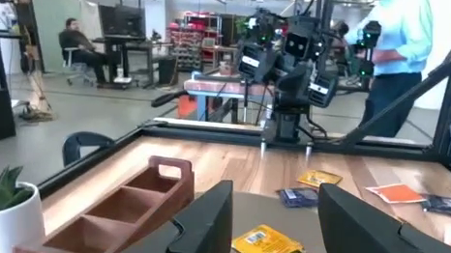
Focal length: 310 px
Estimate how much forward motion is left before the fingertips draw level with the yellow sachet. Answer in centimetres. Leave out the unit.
24.6
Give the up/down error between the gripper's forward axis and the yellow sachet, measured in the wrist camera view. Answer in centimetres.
20.6 down
